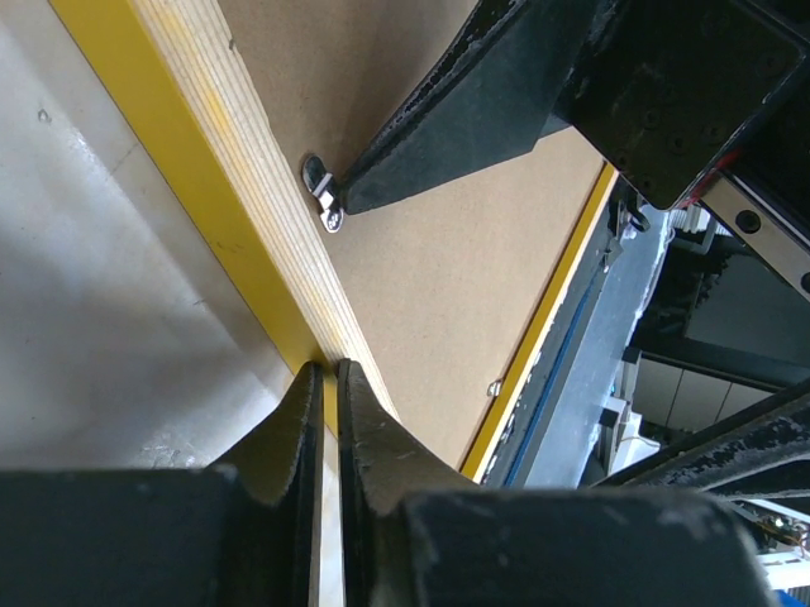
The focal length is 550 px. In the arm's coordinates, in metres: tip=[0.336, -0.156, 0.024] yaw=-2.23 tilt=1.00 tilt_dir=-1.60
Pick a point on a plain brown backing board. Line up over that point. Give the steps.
Plain brown backing board: pixel (444, 258)
Going straight down, the gripper lands at: (289, 359)
Gap right in the picture ≈ 0.088 m
Gap up in the picture ≈ 0.012 m
Picture right, in the arm's axes = (cos(yaw), sin(yaw)) = (cos(-2.23), sin(-2.23)) = (-0.612, -0.790)
Picture up, in the arm's axes = (-sin(yaw), cos(yaw)) = (0.790, -0.612)
Move = gap right × picture right + gap up × picture up = 0.088 × (-0.612, -0.790) + 0.012 × (0.790, -0.612) = (-0.044, -0.077) m
Goal = tip + move = (0.336, -0.156) + (-0.044, -0.077) = (0.292, -0.233) m
Distance to move = √((-0.044)² + (-0.077)²) = 0.089 m
Lined up to begin with (within 0.02 m)? 0.089 ≥ 0.02, so no
